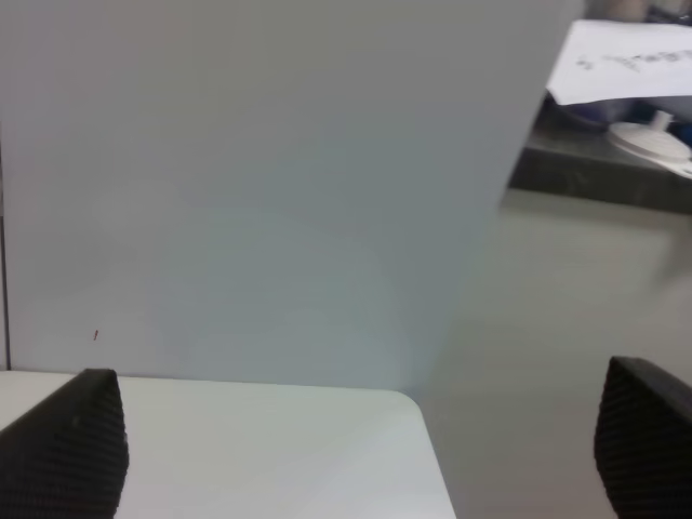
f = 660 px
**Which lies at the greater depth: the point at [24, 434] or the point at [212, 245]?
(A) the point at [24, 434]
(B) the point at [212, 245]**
B

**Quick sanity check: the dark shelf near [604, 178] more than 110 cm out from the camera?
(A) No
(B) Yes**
A

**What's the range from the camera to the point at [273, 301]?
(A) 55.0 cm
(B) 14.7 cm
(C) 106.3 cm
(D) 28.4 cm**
A

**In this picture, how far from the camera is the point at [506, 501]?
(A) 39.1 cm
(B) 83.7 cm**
B

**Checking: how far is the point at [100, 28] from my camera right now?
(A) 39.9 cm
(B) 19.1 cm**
A

